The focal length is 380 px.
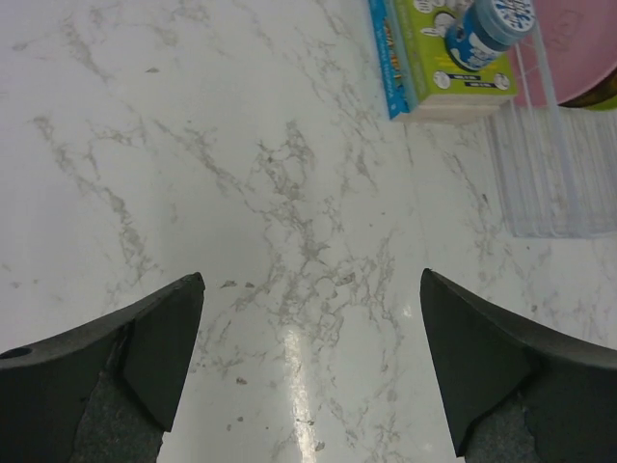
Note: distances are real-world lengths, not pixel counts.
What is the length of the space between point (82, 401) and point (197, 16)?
436 mm

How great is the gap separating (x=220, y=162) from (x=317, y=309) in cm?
18.2

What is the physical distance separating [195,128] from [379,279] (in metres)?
0.255

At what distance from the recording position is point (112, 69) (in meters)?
0.365

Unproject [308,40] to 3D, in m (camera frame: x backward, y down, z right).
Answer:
(-0.454, -0.233, -0.006)

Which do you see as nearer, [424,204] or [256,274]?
[256,274]

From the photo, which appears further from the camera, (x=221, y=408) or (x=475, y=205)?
(x=475, y=205)

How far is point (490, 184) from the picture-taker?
1.699 feet

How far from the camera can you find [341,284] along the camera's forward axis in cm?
41.1

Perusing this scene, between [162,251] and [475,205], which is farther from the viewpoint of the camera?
[475,205]

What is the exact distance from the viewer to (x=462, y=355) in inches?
4.16

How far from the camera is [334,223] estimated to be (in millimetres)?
420

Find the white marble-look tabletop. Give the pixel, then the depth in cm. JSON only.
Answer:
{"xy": [193, 145], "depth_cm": 38.0}

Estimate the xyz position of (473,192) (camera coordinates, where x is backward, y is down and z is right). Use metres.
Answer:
(-0.504, -0.054, 0.214)

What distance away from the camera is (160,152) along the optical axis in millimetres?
367

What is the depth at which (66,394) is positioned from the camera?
0.223 feet

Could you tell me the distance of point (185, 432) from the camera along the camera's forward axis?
13.01 inches

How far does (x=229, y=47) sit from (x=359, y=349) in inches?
14.10
